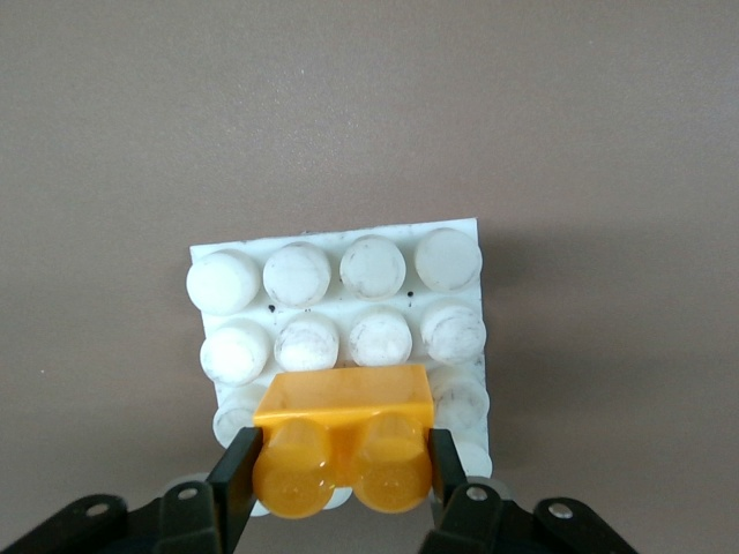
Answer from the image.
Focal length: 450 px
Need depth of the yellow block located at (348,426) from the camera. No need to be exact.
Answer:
around 15 cm
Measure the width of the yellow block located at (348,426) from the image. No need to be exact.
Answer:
around 5 cm
